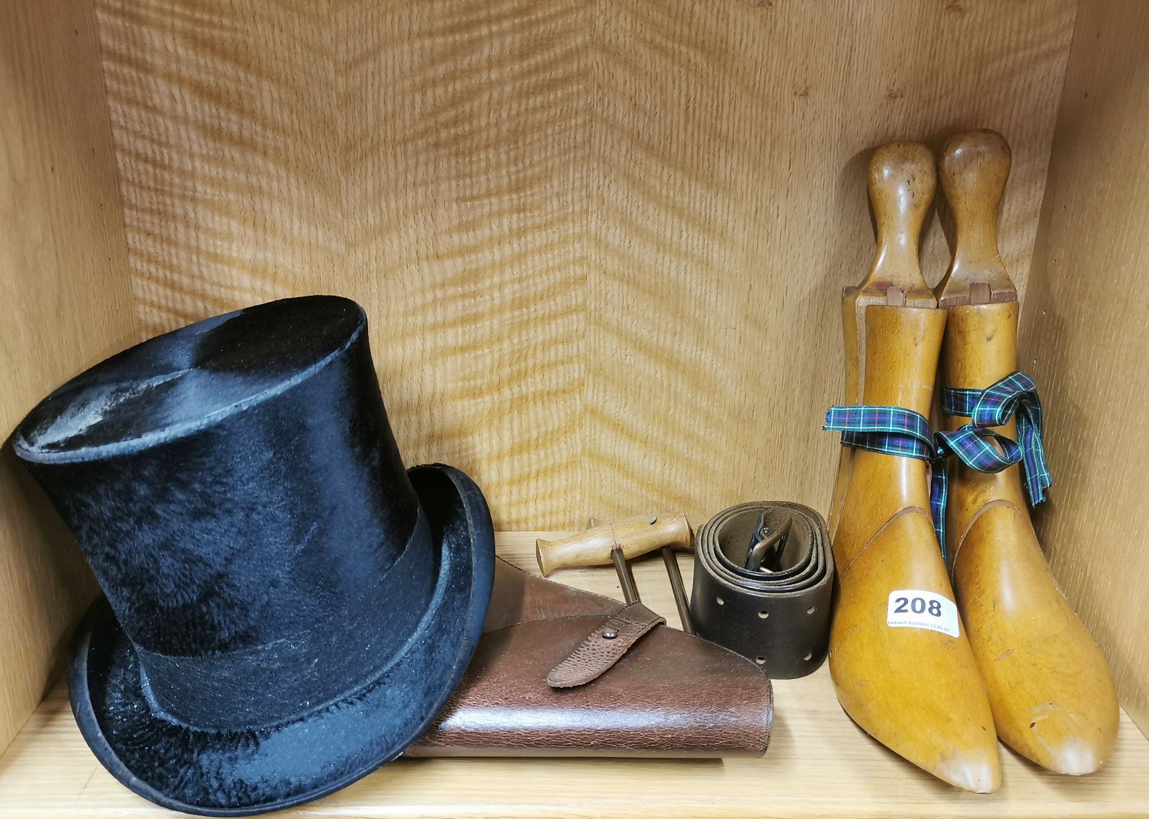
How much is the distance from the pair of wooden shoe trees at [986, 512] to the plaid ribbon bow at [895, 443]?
0.065 m.
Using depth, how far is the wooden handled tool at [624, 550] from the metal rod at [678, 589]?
0.053 m.
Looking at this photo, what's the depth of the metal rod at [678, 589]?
0.668 m.
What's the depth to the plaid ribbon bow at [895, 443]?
0.640 m.
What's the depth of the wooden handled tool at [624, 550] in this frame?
0.706 m.
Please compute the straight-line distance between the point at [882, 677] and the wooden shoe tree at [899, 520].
0.098 m.
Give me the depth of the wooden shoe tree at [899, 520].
0.625 m.
